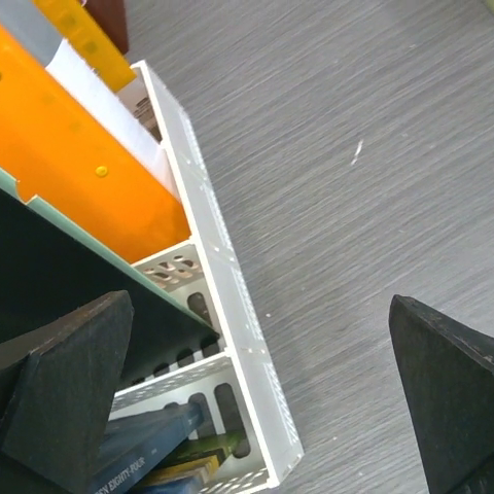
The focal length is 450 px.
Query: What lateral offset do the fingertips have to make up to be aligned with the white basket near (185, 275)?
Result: Estimate: 6.4 cm to the left.
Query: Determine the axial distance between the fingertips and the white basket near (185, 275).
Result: Around 14.0 cm forward.
